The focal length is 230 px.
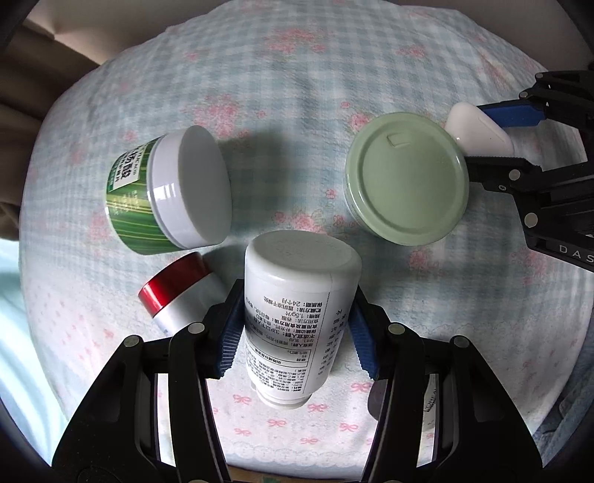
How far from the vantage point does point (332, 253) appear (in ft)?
0.299

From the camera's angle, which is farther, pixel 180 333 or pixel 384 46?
pixel 384 46

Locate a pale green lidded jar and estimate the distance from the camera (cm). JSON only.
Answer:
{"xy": [407, 178], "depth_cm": 10.1}

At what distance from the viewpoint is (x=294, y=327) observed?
0.262ft

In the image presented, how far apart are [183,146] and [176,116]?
0.095 meters

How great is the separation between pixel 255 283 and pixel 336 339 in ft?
0.140

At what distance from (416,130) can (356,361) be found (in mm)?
152

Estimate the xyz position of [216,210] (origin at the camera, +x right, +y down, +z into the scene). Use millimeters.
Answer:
(-45, -9, 122)

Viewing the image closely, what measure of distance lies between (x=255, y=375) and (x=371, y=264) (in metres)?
0.096

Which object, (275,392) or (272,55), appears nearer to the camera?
(275,392)

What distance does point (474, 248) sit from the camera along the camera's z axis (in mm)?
127

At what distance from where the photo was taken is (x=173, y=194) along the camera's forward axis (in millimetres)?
88

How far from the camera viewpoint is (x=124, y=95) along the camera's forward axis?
0.546 feet

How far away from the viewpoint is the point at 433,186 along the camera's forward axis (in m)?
0.099

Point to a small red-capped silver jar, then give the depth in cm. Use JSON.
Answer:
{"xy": [178, 290], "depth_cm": 10.9}

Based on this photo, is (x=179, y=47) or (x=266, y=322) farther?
(x=179, y=47)

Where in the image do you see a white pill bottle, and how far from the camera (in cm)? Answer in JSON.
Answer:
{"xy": [293, 316], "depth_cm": 7.9}

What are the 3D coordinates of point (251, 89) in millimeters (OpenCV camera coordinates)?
(-34, -104, 148)

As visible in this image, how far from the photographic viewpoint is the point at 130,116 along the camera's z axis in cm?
16.1

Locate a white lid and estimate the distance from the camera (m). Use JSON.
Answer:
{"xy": [171, 193], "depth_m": 0.088}

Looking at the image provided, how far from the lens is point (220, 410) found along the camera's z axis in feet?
0.474
